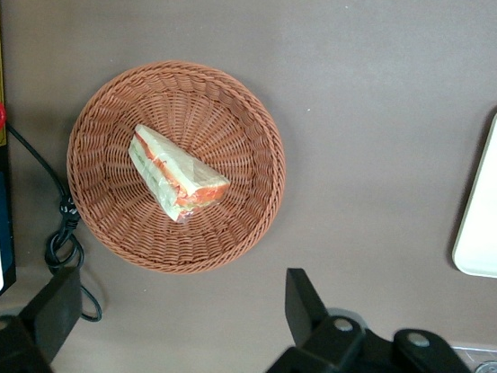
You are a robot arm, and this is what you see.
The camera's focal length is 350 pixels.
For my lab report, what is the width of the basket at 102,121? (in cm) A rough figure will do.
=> 29 cm.
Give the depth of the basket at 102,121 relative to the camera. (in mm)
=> 474 mm.
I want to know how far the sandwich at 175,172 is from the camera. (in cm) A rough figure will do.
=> 41 cm.
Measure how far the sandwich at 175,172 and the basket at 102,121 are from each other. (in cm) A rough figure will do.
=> 14 cm.
